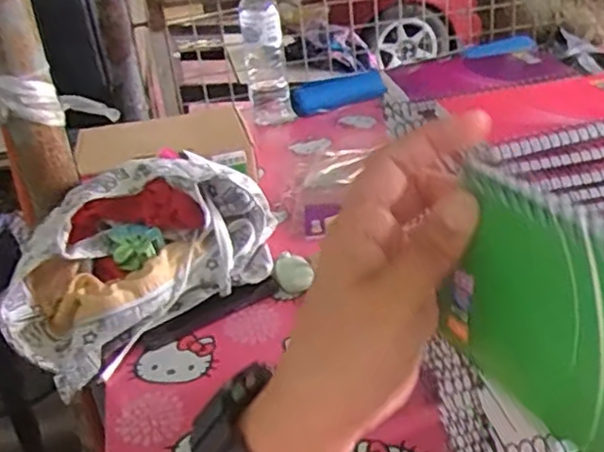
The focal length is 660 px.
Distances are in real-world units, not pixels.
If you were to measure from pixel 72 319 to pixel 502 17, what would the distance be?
1.212 m

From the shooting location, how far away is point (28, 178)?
808 mm

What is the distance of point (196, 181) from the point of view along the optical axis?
0.744m

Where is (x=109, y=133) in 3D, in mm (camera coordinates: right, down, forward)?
(-326, -157, 1128)

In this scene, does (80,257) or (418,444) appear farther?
(80,257)

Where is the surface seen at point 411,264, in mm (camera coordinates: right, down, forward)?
(42, 15, 250)

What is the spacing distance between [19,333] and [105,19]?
75.9 cm

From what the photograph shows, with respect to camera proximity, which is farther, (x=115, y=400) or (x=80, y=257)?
(x=80, y=257)

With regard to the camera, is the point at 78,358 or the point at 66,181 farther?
the point at 66,181

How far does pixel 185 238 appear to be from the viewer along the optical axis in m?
0.784

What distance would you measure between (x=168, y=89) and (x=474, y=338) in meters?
1.252

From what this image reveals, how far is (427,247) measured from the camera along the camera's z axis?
0.825ft

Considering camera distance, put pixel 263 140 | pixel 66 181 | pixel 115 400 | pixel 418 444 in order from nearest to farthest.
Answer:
pixel 418 444
pixel 115 400
pixel 66 181
pixel 263 140

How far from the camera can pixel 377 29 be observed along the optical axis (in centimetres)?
149.0

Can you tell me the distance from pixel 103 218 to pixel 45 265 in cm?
8.8

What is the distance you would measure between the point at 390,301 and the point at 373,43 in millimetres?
1393

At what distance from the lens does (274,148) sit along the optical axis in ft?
4.080

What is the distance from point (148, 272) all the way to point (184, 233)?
0.079 meters

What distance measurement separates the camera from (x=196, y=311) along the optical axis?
0.746m

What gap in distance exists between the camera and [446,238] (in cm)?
25.0

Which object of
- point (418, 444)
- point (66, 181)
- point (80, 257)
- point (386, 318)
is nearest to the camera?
point (386, 318)

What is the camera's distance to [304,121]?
1280mm

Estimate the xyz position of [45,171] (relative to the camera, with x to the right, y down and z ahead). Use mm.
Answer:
(-301, -64, 783)
